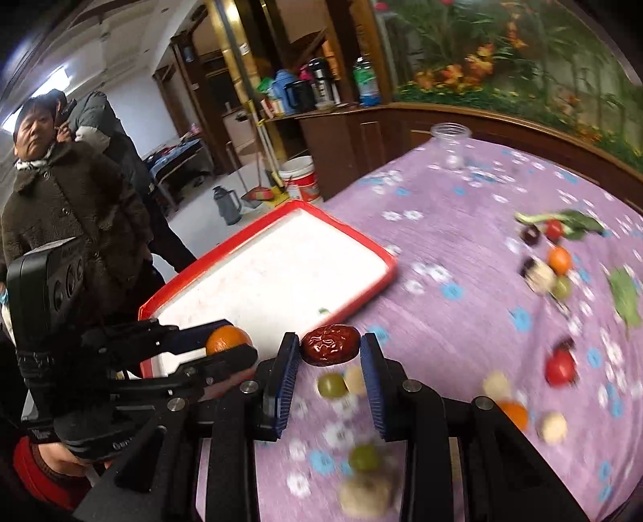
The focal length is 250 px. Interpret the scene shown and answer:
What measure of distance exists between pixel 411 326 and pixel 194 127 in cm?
435.4

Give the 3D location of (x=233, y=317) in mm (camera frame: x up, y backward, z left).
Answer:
(-48, -273, 111)

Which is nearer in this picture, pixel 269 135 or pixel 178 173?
pixel 269 135

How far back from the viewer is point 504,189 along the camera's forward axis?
0.342m

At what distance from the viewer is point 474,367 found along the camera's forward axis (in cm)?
18.1

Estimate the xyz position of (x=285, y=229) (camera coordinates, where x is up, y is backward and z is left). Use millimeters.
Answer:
(71, -365, 64)

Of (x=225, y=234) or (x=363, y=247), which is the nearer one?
(x=363, y=247)

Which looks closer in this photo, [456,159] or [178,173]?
[456,159]

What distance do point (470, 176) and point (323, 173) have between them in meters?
1.467

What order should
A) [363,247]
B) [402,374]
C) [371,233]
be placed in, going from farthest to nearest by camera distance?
[371,233]
[363,247]
[402,374]

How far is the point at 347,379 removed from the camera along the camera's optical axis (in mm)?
191

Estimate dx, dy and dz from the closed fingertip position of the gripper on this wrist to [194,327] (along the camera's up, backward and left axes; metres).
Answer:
(-0.002, -0.034, 0.100)

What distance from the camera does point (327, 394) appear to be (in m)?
0.190

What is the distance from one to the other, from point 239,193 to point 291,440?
110.52 inches

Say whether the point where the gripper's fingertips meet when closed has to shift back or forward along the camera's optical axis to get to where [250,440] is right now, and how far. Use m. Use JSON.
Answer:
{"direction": "back", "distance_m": 0.070}

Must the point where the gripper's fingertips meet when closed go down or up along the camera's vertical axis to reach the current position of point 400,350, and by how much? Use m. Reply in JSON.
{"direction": "down", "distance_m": 0.032}

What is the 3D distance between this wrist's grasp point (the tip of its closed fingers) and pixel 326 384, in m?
0.082

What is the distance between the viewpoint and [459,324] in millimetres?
214

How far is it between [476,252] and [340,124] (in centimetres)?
133.3

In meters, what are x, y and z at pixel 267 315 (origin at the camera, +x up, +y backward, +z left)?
(-0.043, -0.265, 0.067)

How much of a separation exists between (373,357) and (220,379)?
0.093 m

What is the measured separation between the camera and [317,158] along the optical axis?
1623 millimetres

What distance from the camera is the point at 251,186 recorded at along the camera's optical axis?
259.7 cm

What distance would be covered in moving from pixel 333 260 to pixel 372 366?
0.708 ft

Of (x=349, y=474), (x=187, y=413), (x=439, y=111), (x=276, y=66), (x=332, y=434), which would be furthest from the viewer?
(x=276, y=66)

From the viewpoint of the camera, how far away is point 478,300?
0.738 ft

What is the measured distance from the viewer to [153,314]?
0.298 m
